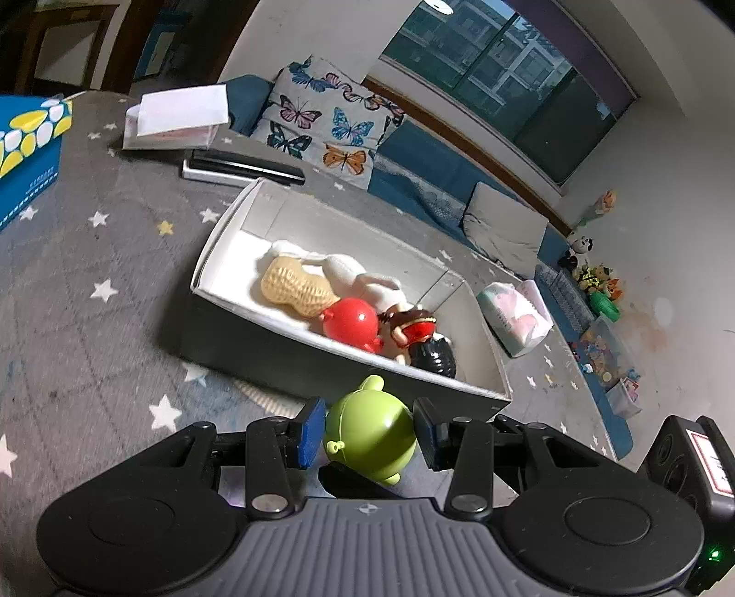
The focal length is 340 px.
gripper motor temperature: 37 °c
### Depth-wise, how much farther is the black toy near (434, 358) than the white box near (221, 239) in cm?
5.6

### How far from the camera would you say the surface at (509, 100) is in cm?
221.2

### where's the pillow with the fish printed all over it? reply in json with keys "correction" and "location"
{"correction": "the printed pillow has butterflies on it, not fish", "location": "at the back, on the blue seat near the window"}

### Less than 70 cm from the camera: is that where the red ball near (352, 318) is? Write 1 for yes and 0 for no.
1

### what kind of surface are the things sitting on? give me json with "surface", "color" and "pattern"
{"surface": "quilted fabric cover", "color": "grey", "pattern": "stars"}

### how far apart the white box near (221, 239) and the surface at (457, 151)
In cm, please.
221.4

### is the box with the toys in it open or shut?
it's open at the top, with the toys showing inside.

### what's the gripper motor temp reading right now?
37 °c

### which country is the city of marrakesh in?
morocco

